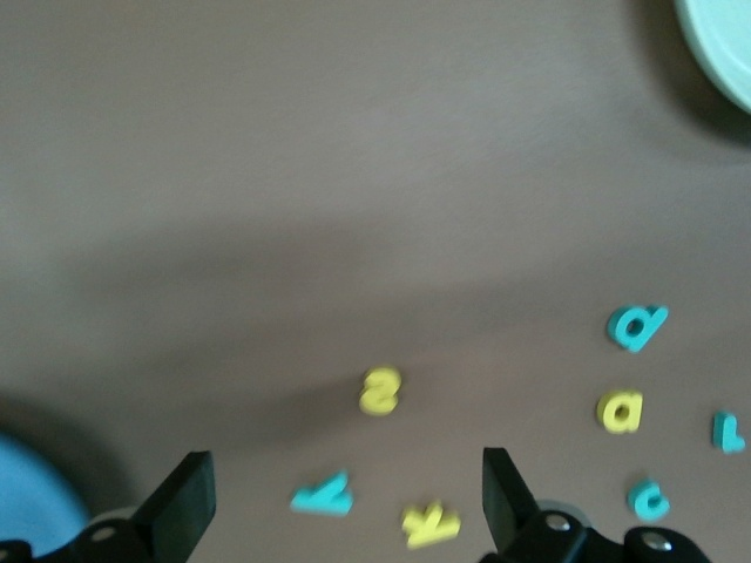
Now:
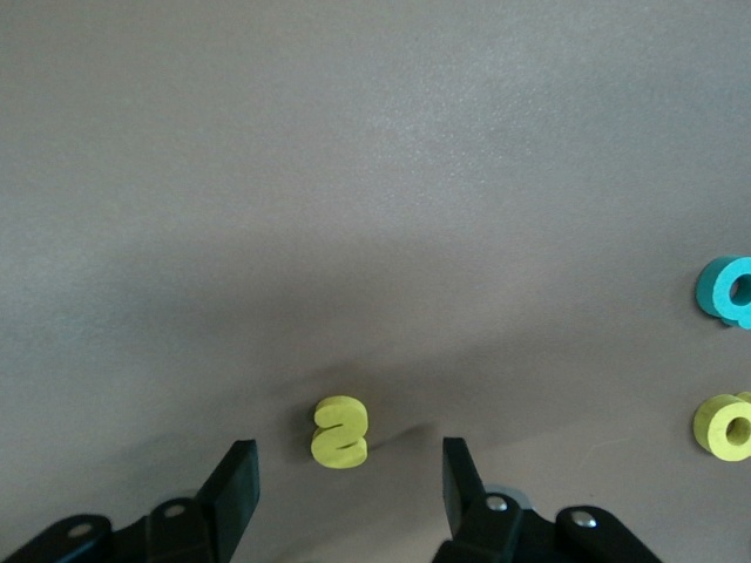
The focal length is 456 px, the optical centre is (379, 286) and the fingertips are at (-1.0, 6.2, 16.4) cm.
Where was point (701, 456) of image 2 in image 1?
[597, 428]
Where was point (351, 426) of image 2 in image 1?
[389, 385]
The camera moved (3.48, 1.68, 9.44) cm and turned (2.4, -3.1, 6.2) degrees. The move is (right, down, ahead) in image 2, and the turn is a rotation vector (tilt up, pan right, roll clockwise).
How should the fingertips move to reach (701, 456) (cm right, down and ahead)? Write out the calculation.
In image 1: (597, 428)
Lens distortion: small
With the camera's turn undone = (597, 428) rotated by (-2.4, 3.1, -6.2) degrees = (647, 427)
Parallax in x = 647 - 701 = -54 px
Pixels from centre = 647 - 379 = 268 px
Depth = (focal length × move right - pixels from centre × move ahead) / parallax = (456 × 3.48 - 268 × 9.44) / (-54) = (1586.88 - 2529.92) / (-54) = -943.04 / (-54) = 17.5 cm
Right of the camera ≈ 12.5 cm
Down from the camera ≈ 6.6 cm
Offset = (right, down, depth) - fingertips = (12.5, 6.6, 17.5) - (-1.0, 6.2, 16.4) = (13.5, 0.4, 1.1) cm
Between the fingers? no
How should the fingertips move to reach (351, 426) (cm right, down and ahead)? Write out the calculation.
In image 1: (389, 385)
Lens distortion: small
With the camera's turn undone = (389, 385) rotated by (-2.4, 3.1, -6.2) degrees = (426, 402)
Parallax in x = 426 - 351 = 75 px
Pixels from centre = 426 - 379 = 47 px
Depth = (focal length × move right - pixels from centre × move ahead) / parallax = (456 × 3.48 - 47 × 9.44) / 75 = (1586.88 - 443.68) / 75 = 1143.2 / 75 = 15.2 cm
Right of the camera = (x - centre x) × depth / focal length = (351 - 379) × 15.2 / 456 = -0.9 cm
Down from the camera = (y - centre y) × depth / focal length = (426 - 286) × 15.2 / 456 = 4.7 cm
Offset = (right, down, depth) - fingertips = (-0.9, 4.7, 15.2) - (-1.0, 6.2, 16.4) = (0.1, -1.5, -1.2) cm
Between the fingers? maybe
